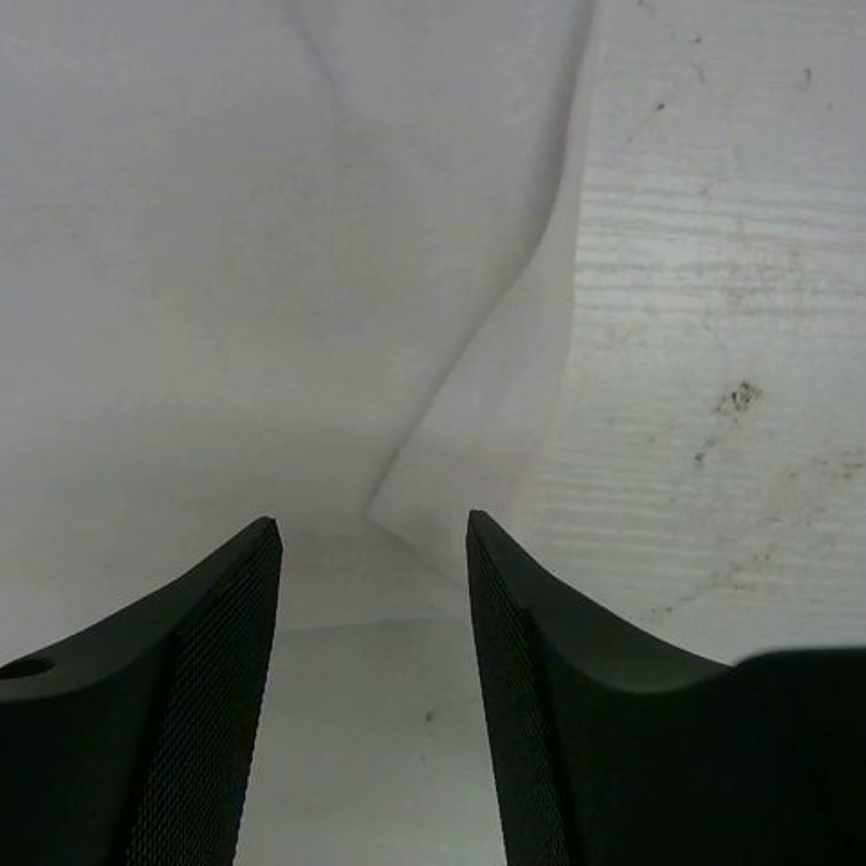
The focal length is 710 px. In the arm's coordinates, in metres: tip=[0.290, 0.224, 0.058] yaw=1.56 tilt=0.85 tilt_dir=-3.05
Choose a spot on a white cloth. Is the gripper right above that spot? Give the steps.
White cloth: at (165, 262)
Where the gripper would land: (394, 507)
Offset right in the image ≈ -0.061 m
Offset up in the image ≈ 0.066 m
Image right, in the arm's axes = (cos(yaw), sin(yaw)) = (cos(1.56), sin(1.56)) = (0.011, 1.000)
Image up, in the arm's axes = (-sin(yaw), cos(yaw)) = (-1.000, 0.011)
Move = offset right × image right + offset up × image up = -0.061 × (0.011, 1.000) + 0.066 × (-1.000, 0.011) = (-0.067, -0.060) m
New position = tip + move = (0.290, 0.224) + (-0.067, -0.060) = (0.223, 0.164) m
Distance to move = √((-0.067)² + (-0.060)²) = 0.090 m
Lined up (within 0.02 m)? 0.090 ≥ 0.02, so no
